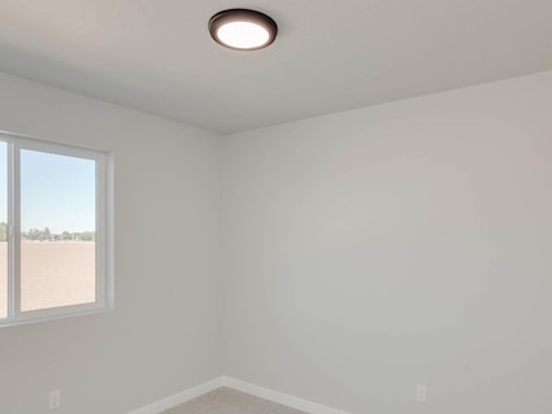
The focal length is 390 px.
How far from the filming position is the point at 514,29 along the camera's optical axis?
2006mm

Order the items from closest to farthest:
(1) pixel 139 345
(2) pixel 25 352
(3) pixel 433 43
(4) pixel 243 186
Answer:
(3) pixel 433 43, (2) pixel 25 352, (1) pixel 139 345, (4) pixel 243 186

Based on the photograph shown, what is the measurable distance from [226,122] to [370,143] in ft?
4.52

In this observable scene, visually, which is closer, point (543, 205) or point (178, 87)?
point (543, 205)

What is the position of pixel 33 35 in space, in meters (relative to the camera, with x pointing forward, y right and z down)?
(2.21, -1.28, -0.90)

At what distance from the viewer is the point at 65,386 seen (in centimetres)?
284

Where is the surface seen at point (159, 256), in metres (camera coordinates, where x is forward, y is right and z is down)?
(3.56, -1.05, 0.45)

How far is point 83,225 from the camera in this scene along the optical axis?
10.5 ft

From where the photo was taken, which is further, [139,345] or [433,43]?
[139,345]

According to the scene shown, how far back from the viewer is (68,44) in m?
2.30

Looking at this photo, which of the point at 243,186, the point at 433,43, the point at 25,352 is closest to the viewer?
the point at 433,43

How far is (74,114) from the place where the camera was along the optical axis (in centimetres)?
303

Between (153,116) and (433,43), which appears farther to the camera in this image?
(153,116)

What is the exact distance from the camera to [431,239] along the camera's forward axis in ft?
9.34

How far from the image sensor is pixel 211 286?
4043 mm

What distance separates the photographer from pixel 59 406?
2.79m

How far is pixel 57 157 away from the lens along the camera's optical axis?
306 centimetres

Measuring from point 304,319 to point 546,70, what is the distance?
2574mm

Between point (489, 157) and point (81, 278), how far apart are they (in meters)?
3.16

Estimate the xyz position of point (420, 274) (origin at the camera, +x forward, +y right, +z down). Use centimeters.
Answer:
(288, 108, 51)

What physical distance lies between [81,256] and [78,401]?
1093 millimetres

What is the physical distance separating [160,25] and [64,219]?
1755 millimetres

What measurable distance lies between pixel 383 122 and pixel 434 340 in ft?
5.61
